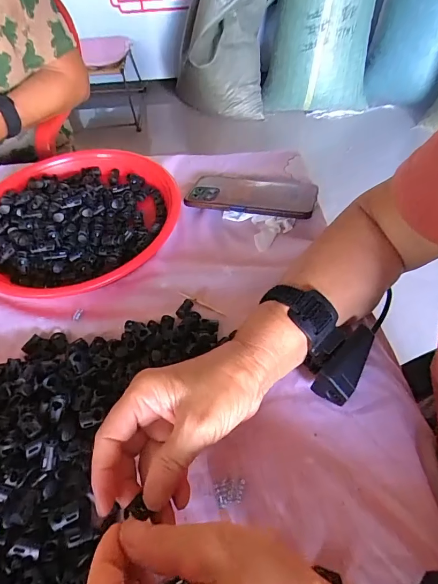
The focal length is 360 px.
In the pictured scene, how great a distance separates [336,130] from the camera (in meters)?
1.547

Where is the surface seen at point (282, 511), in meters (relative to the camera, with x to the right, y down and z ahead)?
(0.047, 0.161, 0.271)

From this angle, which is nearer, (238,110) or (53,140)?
(53,140)

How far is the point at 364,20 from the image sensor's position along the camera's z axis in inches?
51.41

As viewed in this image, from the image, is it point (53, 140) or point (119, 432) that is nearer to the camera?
point (119, 432)

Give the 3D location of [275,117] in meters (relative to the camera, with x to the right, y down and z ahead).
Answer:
(0.247, -0.764, 1.562)

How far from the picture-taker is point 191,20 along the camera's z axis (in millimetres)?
1249

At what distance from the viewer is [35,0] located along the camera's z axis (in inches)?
21.17

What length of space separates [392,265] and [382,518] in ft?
0.678

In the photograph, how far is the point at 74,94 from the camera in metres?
0.637

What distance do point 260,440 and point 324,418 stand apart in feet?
0.192

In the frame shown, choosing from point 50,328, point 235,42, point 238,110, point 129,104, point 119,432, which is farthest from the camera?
point 129,104

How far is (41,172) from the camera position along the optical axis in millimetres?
503

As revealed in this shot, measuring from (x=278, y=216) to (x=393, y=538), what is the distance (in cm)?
31.9

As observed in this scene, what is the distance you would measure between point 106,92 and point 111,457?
76.53 inches

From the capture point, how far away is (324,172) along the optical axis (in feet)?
5.157

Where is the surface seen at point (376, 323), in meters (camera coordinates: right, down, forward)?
(0.151, 0.030, 0.350)

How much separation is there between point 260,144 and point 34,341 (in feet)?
4.939

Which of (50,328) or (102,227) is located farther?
(102,227)

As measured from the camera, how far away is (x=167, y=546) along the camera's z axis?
19.0cm

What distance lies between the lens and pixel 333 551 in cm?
25.7

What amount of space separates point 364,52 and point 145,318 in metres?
1.546

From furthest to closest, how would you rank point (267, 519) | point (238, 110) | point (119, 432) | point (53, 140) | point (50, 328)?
point (238, 110)
point (53, 140)
point (50, 328)
point (267, 519)
point (119, 432)
